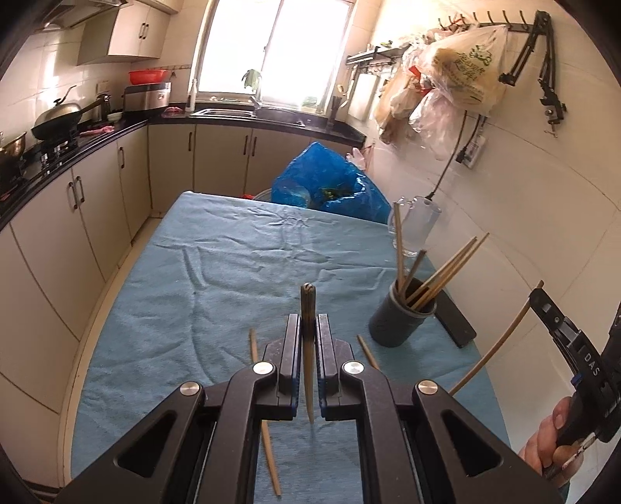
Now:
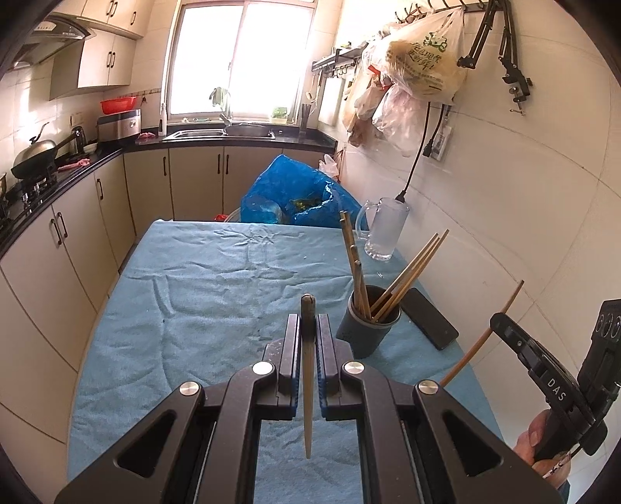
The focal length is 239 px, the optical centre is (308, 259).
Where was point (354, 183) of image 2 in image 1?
[380, 179]
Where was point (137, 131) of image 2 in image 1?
[164, 104]
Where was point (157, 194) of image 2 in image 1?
[179, 168]
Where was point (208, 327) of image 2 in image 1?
[243, 303]
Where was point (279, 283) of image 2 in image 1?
[315, 267]
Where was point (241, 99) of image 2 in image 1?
[273, 84]
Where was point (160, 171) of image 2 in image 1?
[184, 146]
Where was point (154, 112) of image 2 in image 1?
[183, 88]
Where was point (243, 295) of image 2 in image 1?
[279, 274]
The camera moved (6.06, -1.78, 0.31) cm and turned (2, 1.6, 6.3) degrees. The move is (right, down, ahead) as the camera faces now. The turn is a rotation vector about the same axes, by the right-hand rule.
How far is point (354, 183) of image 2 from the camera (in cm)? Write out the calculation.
In image 1: (380, 179)
Lens distortion: too large to triangulate
Estimated depth: about 119.3 cm
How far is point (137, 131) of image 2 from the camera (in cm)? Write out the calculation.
In image 1: (164, 104)
Lens distortion: too large to triangulate
Estimated depth: about 110.2 cm
